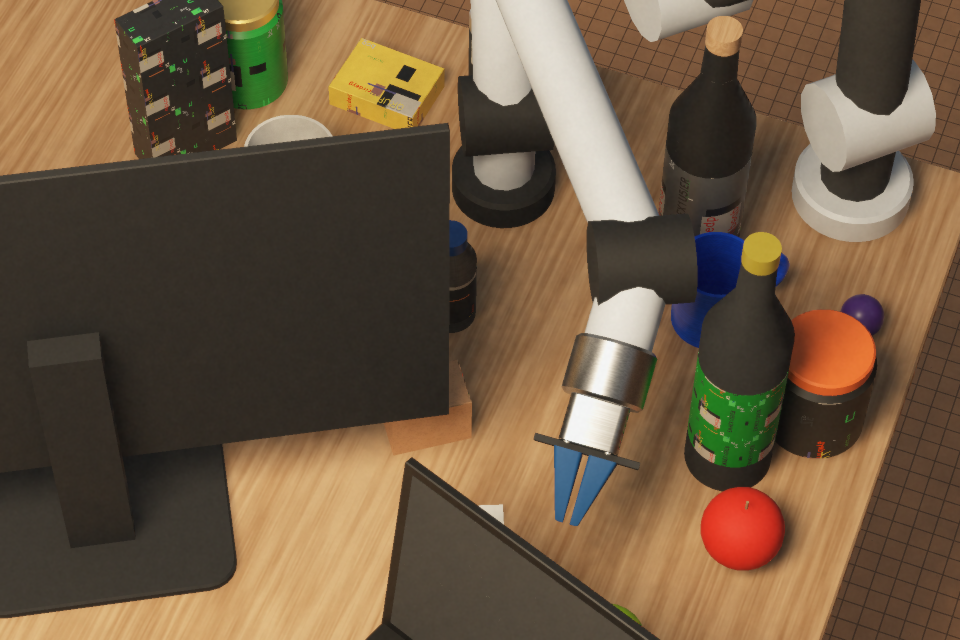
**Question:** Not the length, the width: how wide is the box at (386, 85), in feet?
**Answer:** around 0.3 ft

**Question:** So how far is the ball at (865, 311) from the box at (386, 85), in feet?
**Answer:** around 1.7 ft

